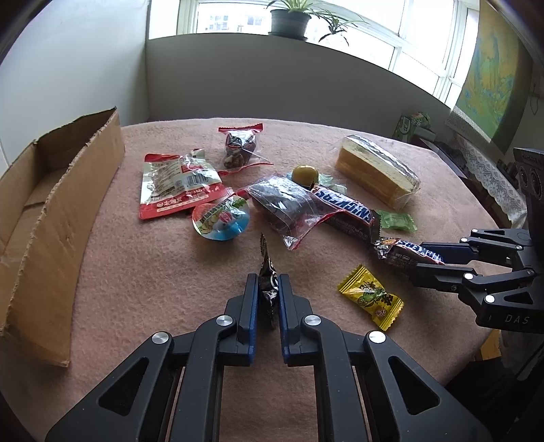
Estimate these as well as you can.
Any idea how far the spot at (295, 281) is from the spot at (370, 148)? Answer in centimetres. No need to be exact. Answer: I get 19 centimetres.
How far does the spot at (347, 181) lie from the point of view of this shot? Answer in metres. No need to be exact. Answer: 0.23 metres, roughly.
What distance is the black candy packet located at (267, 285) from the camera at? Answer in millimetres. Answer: That's 117 millimetres.
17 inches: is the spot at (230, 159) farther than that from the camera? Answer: no
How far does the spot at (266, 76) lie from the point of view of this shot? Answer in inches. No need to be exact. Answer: Around 24 inches.
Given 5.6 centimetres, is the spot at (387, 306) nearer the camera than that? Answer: no
